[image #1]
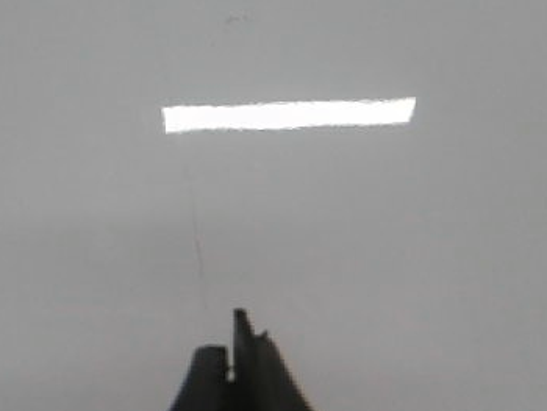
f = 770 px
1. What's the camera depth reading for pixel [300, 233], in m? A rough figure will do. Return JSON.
{"result_m": 0.30}
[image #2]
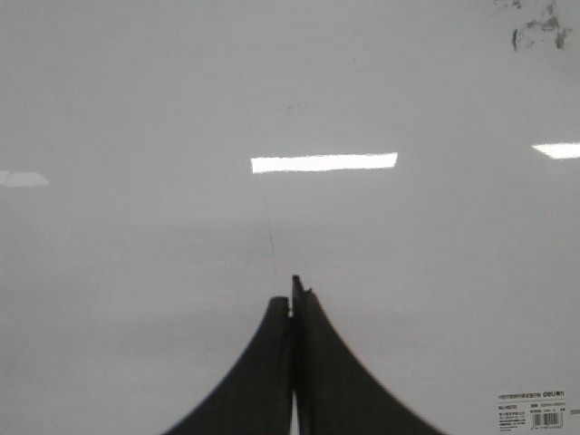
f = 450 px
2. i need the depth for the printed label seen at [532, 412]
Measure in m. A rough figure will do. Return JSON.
{"result_m": 0.29}
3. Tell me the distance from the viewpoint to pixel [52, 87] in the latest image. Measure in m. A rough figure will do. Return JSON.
{"result_m": 0.32}
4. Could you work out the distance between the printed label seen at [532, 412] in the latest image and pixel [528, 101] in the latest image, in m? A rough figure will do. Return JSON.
{"result_m": 0.21}
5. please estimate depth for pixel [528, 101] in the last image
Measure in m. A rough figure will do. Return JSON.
{"result_m": 0.31}
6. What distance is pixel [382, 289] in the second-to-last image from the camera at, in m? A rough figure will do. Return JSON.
{"result_m": 0.30}
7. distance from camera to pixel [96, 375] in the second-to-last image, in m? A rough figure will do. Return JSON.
{"result_m": 0.30}
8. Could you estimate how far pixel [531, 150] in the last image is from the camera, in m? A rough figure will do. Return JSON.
{"result_m": 0.31}
